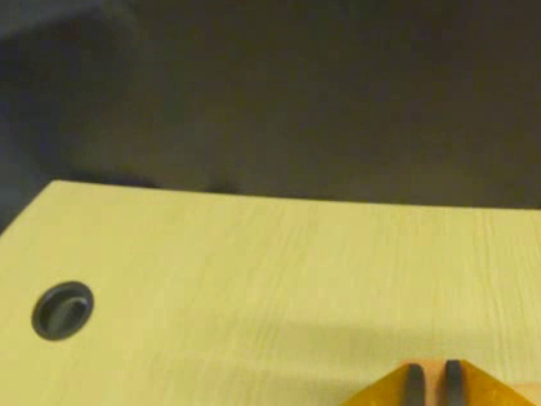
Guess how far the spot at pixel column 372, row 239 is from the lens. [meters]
approx. 0.289 m
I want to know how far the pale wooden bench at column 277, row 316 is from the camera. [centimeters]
approx. 25.5 cm
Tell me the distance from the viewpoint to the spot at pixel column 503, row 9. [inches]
approx. 7.4 in
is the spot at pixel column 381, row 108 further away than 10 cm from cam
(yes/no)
yes
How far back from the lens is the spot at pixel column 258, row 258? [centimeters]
approx. 30.0 cm
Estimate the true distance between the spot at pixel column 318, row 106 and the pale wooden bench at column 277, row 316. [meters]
approx. 0.156 m
